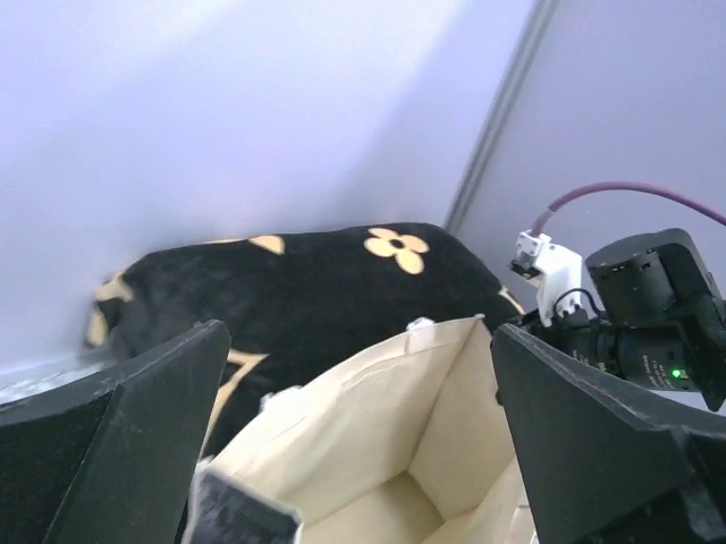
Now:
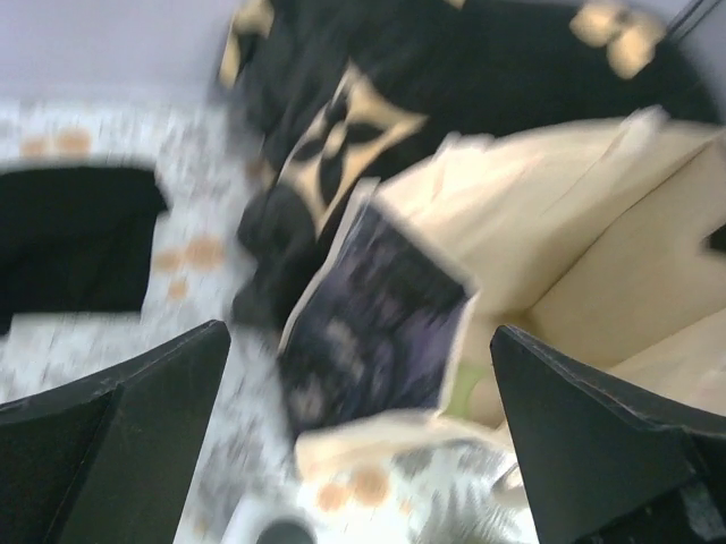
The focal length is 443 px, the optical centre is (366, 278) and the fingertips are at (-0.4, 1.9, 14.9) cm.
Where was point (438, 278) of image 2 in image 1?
[273, 515]
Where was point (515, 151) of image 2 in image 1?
[327, 379]
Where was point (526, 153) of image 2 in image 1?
[338, 377]
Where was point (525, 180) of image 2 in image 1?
[349, 389]
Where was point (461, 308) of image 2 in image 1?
[294, 534]
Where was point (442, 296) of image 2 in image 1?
[283, 526]
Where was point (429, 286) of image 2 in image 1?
[271, 521]
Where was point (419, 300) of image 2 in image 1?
[270, 533]
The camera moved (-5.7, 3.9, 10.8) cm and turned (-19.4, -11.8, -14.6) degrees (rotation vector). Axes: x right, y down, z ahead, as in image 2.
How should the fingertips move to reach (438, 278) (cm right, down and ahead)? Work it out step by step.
Same point in image 1: (273, 515)
Lens distortion: small
Without the rotation = (273, 515) rotated by (19.4, 11.8, 14.6) degrees = (338, 328)
Parallax in x = 338 - 438 = -100 px
Pixels from centre = 338 - 366 = -28 px
Depth = (focal length · move right - pixels from centre · move ahead) / parallax = (443 · (-5.7) - (-28) · 10.8) / (-100) = (-2525.1 - (-302.4)) / (-100) = -2222.7 / (-100) = 22.2 cm
Right of the camera = (x - centre x) · depth / focal length = (438 - 366) · 22.2 / 443 = 3.6 cm
Down from the camera = (y - centre y) · depth / focal length = (278 - 278) · 22.2 / 443 = 0.0 cm
Offset = (right, down, depth) - fingertips = (3.6, 0.0, 22.2) - (-0.4, 1.9, 14.9) = (4.0, -1.9, 7.3) cm
Between the fingers? no
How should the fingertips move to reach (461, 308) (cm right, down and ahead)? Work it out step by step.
Same point in image 1: (294, 534)
Lens distortion: small
Without the rotation = (294, 534) rotated by (19.4, 11.8, 14.6) degrees = (352, 348)
Parallax in x = 352 - 461 = -109 px
Pixels from centre = 352 - 366 = -14 px
Depth = (focal length · move right - pixels from centre · move ahead) / parallax = (443 · (-5.7) - (-14) · 10.8) / (-109) = (-2525.1 - (-151.2)) / (-109) = -2373.9 / (-109) = 21.8 cm
Right of the camera = (x - centre x) · depth / focal length = (461 - 366) · 21.8 / 443 = 4.7 cm
Down from the camera = (y - centre y) · depth / focal length = (308 - 278) · 21.8 / 443 = 1.5 cm
Offset = (right, down, depth) - fingertips = (4.7, 1.5, 21.8) - (-0.4, 1.9, 14.9) = (5.1, -0.4, 6.9) cm
Between the fingers? no
